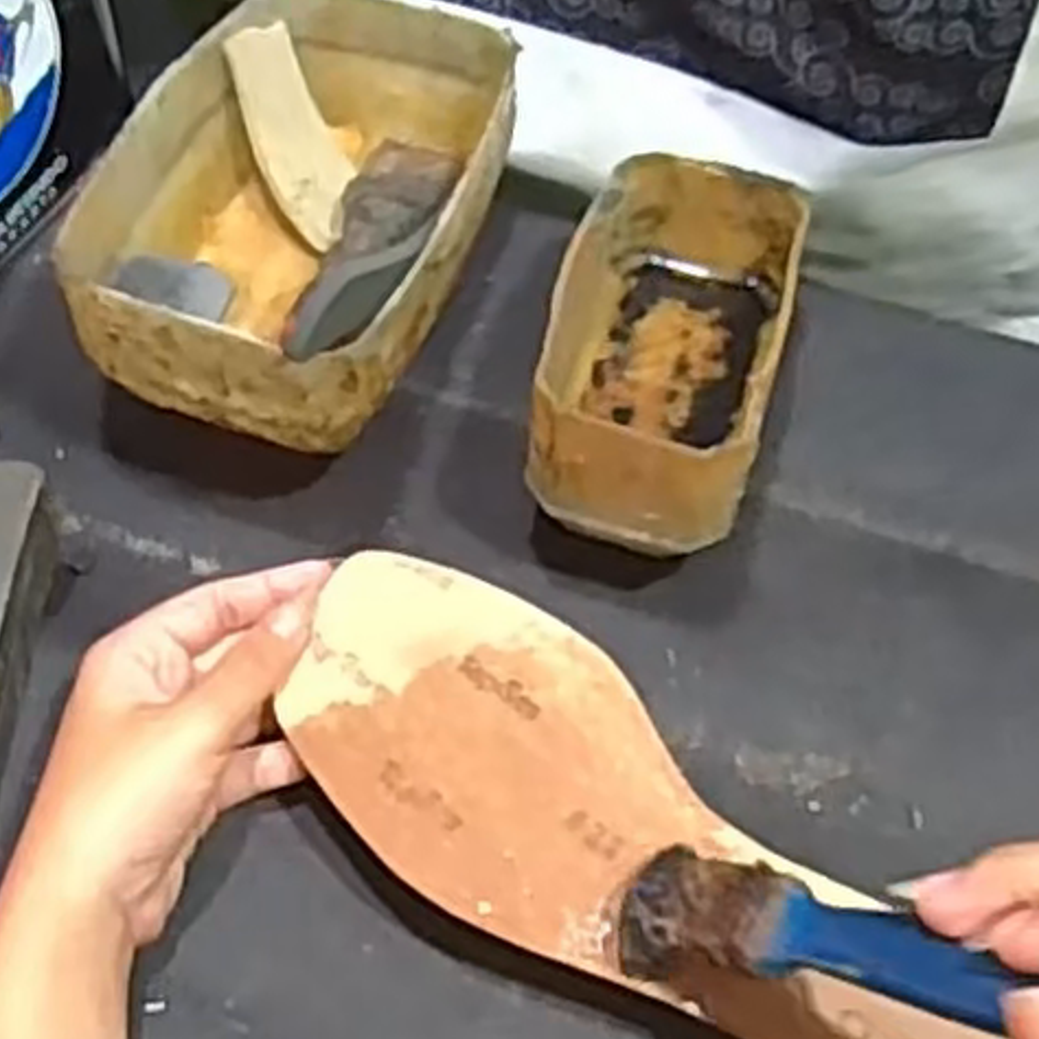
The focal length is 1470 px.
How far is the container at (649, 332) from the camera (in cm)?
50.2
